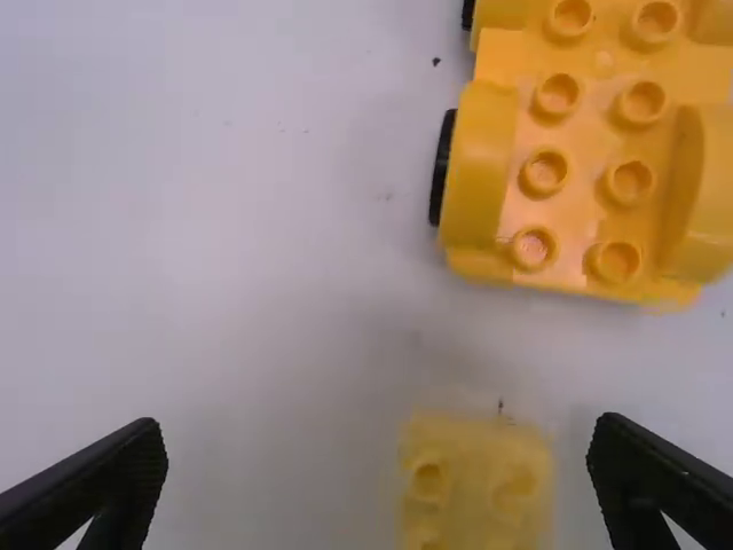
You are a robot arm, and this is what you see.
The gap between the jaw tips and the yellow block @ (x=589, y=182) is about 0.069 m.
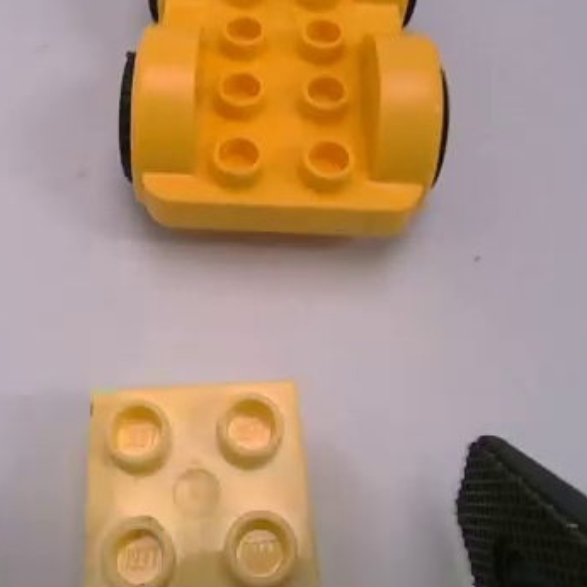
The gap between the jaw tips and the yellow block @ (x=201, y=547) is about 0.009 m.
